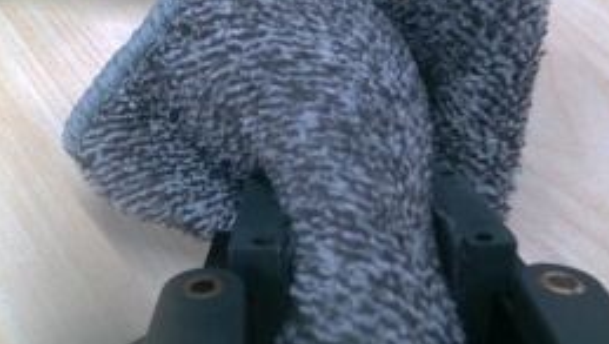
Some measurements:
**Question:** Depth to the grey cloth @ (337, 128), please.
Options: 168 millimeters | 79 millimeters | 359 millimeters | 767 millimeters
**Answer:** 79 millimeters

**Question:** Is the surface at (245, 88) or is the surface at (539, 321) the farther one from the camera?
Options: the surface at (539, 321) | the surface at (245, 88)
**Answer:** the surface at (245, 88)

**Question:** How far is the surface at (534, 5) from me, looking through this camera?
Options: 157 millimeters | 298 millimeters | 83 millimeters
**Answer:** 83 millimeters

